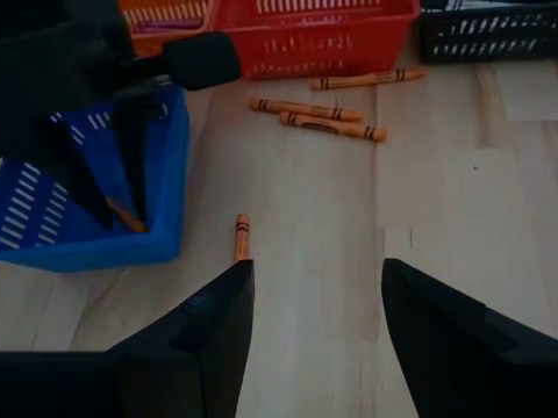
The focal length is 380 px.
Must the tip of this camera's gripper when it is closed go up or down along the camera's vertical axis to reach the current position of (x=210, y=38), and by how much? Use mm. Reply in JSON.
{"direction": "up", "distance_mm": 106}

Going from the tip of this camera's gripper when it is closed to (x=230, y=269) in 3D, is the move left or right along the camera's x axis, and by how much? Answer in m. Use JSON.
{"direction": "left", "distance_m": 0.024}

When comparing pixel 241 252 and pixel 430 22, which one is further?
pixel 430 22

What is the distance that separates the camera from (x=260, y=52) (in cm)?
29.7

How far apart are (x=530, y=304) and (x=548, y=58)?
207 millimetres

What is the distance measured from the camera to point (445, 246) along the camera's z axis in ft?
0.746

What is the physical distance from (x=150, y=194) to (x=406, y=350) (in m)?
0.233

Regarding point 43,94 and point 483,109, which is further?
point 483,109

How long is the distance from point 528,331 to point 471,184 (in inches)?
8.03

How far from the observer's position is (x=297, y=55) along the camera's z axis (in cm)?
29.6

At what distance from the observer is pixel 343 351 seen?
20.6cm

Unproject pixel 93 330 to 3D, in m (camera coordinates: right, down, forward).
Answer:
(-0.114, 0.075, 0.233)

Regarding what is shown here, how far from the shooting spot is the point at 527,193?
0.237 metres

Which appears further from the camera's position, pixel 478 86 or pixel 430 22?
pixel 478 86

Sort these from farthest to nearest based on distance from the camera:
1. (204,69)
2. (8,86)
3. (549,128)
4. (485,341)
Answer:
(549,128), (204,69), (8,86), (485,341)

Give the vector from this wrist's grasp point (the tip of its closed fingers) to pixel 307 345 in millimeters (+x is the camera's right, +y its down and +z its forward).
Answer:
(4, 57, 101)

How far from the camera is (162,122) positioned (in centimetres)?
30.5

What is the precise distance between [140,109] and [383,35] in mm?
179

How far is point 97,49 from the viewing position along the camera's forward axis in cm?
14.9

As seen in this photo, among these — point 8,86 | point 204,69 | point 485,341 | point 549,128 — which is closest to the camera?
point 485,341

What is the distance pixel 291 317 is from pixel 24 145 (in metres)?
0.169

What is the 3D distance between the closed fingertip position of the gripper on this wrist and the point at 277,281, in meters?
0.126

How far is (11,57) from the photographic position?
0.139m

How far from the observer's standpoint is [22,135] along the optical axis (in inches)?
7.39

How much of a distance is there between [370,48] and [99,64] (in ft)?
0.663

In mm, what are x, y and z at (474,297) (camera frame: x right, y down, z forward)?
(110, 50, 210)

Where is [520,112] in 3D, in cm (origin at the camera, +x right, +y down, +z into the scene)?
(17.6, -7.1, 27.1)
